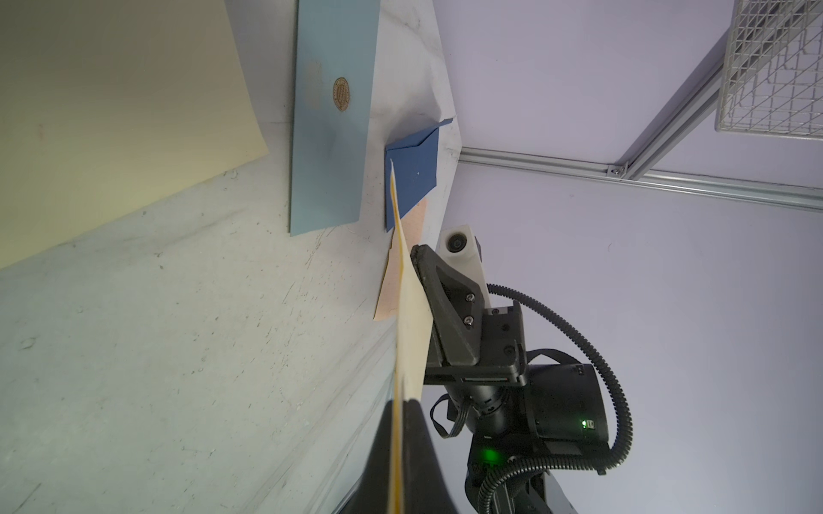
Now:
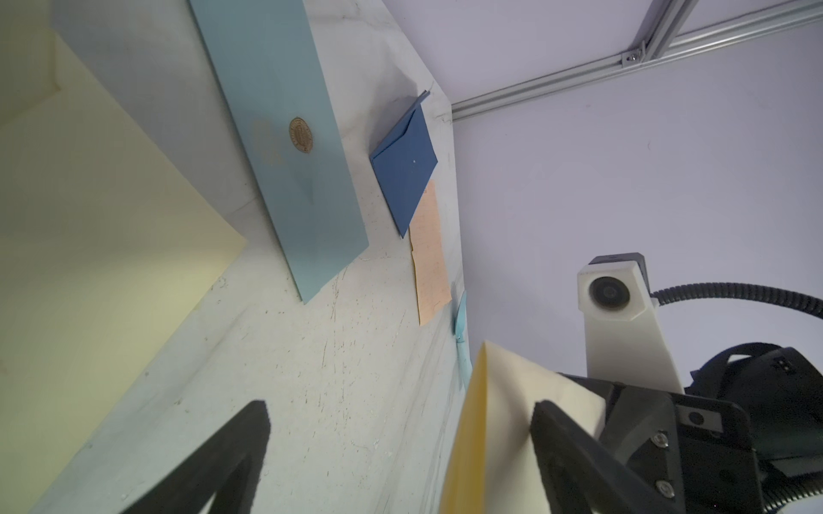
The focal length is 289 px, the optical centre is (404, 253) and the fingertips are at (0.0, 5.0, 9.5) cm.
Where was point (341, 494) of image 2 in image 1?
[253, 433]
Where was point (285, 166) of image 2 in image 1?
[320, 111]
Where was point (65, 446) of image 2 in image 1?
[54, 232]
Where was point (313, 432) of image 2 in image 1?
[252, 358]
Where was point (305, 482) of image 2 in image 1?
[228, 401]
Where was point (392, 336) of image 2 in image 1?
[347, 314]
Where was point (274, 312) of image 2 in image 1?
[263, 227]
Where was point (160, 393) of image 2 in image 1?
[147, 237]
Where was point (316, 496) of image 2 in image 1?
[232, 421]
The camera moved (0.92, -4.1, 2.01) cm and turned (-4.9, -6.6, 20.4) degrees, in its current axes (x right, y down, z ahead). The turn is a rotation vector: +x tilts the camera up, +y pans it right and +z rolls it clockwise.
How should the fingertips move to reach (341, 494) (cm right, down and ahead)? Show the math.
Same point in image 1: (253, 433)
Lens distortion: small, but non-square pixels can throw off triangulation
Depth by eye: about 24.9 cm
Right of the camera: about -5.4 cm
Down from the camera: about 19.4 cm
Offset = (right, down, depth) - fingertips = (-5.4, 19.4, 24.9) - (0.0, 5.0, 9.5) = (-5.4, 14.4, 15.4) cm
Between the fingers? no
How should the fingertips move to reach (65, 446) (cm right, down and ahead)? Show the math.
Same point in image 1: (54, 232)
Lens distortion: small, but non-square pixels can throw off triangulation
Depth by eye: about 11.0 cm
Right of the camera: about -13.0 cm
Down from the camera: about 6.9 cm
Offset = (right, down, depth) - fingertips = (-13.0, 6.9, 11.0) - (0.0, 5.0, 9.5) = (-13.0, 1.9, 1.5) cm
Between the fingers? no
